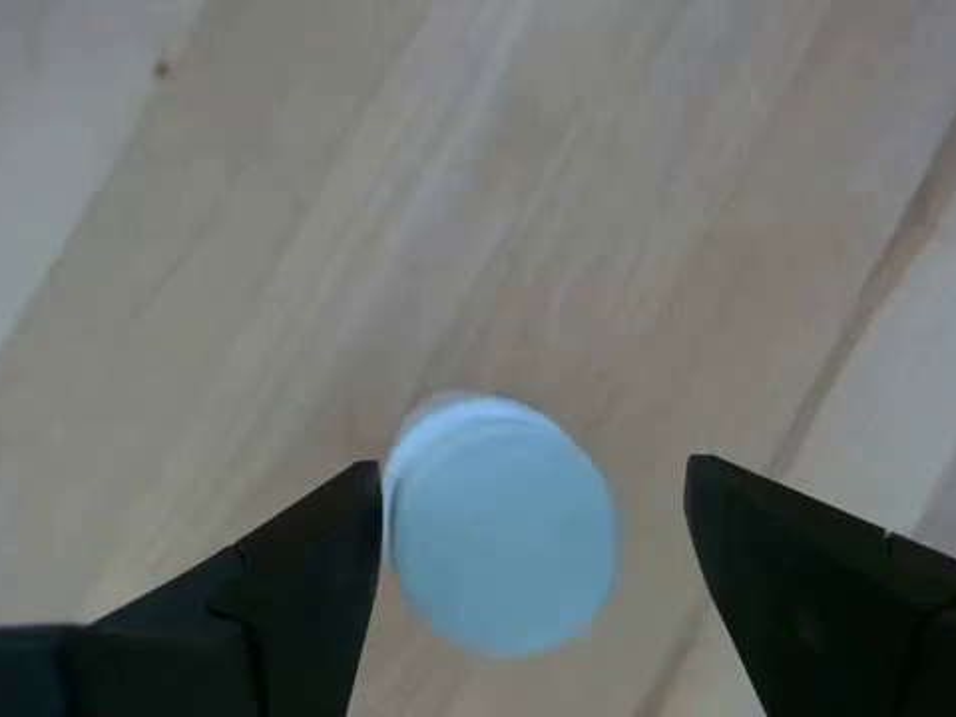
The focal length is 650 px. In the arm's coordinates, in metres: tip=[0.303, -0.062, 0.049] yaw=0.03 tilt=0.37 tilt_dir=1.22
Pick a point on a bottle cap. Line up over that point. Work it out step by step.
Bottle cap: pixel (500, 522)
Spot straight below the gripper: (528, 477)
Error right in the image ≈ -0.007 m
Error up in the image ≈ -0.005 m
Image right, in the arm's axes = (cos(yaw), sin(yaw)) = (cos(0.03), sin(0.03)) = (1.000, 0.030)
Image up, in the arm's axes = (-sin(yaw), cos(yaw)) = (-0.030, 1.000)
Move = error right * image right + error up * image up = -0.007 * (1.000, 0.030) + (-0.005) * (-0.030, 1.000) = (-0.007, -0.005) m
New position = tip + move = (0.303, -0.062) + (-0.007, -0.005) = (0.296, -0.067) m
Distance to move = sqrt((-0.007)^2 + (-0.005)^2) = 0.009 m
Already lined up (within 0.02 m)? 0.009 < 0.02, so yes
